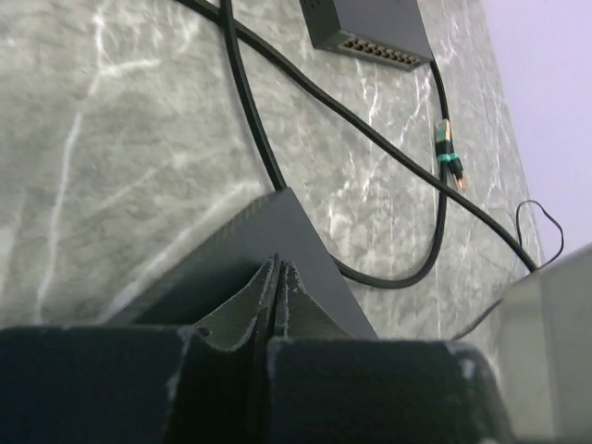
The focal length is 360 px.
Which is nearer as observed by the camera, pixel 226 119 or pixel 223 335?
pixel 223 335

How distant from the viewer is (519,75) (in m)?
0.67

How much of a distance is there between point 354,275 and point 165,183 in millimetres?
124

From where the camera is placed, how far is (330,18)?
239 mm

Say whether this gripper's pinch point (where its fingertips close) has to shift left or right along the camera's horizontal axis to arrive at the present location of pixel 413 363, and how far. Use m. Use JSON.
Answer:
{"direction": "right", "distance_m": 0.016}

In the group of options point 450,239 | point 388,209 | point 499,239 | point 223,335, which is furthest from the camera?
point 499,239

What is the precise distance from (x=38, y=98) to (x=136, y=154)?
3.7 centimetres

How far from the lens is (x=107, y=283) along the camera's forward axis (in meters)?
0.13

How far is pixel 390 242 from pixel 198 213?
16.2cm

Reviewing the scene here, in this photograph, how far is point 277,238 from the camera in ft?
0.57

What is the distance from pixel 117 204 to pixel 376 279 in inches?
6.35

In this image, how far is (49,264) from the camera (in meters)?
0.12

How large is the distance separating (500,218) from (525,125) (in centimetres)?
28.2

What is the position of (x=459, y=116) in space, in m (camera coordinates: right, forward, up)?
(0.206, 0.450, 0.136)

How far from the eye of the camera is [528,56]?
2.151 feet

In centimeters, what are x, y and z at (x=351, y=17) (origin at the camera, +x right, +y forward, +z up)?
(3.9, 24.7, 14.3)

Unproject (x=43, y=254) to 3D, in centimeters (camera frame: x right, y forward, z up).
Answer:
(-8.3, 11.9, -1.0)

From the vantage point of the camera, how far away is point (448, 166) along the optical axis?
383mm

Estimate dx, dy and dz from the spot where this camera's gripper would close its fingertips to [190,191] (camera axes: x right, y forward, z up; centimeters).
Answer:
(-4.1, 1.3, 3.3)

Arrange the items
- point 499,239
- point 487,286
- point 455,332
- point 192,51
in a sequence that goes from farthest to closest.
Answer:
point 499,239 > point 487,286 > point 455,332 > point 192,51

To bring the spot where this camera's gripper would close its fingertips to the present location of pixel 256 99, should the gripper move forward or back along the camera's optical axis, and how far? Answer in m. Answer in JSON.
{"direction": "forward", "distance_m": 0.054}

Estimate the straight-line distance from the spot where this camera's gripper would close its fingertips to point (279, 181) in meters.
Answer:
0.06

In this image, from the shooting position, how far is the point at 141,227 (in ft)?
0.47

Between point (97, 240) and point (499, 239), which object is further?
point (499, 239)

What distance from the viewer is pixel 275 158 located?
187mm

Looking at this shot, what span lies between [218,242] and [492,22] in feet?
2.60

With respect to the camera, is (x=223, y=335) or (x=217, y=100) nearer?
(x=223, y=335)
